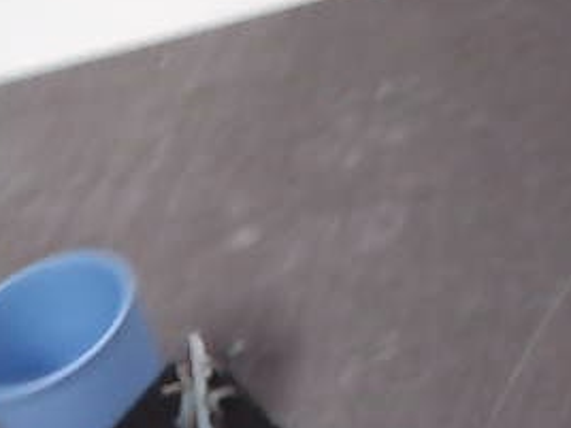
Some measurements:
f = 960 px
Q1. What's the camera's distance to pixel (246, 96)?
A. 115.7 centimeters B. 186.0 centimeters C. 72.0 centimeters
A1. C. 72.0 centimeters

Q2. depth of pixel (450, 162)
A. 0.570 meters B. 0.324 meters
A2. A. 0.570 meters

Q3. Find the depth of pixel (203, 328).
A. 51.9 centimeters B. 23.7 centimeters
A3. A. 51.9 centimeters

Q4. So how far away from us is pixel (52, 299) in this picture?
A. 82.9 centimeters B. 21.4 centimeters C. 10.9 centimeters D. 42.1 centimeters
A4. D. 42.1 centimeters

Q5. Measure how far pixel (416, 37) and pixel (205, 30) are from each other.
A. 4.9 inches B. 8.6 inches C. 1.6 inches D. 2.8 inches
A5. B. 8.6 inches

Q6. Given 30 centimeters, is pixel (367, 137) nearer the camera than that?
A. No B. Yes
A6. A. No

